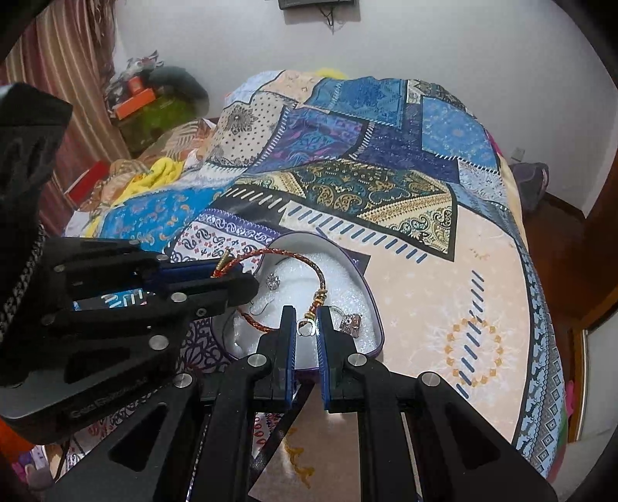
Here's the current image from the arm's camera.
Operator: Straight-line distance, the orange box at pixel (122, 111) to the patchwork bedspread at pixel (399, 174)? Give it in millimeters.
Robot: about 1658 mm
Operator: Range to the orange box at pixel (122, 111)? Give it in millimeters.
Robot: about 977 mm
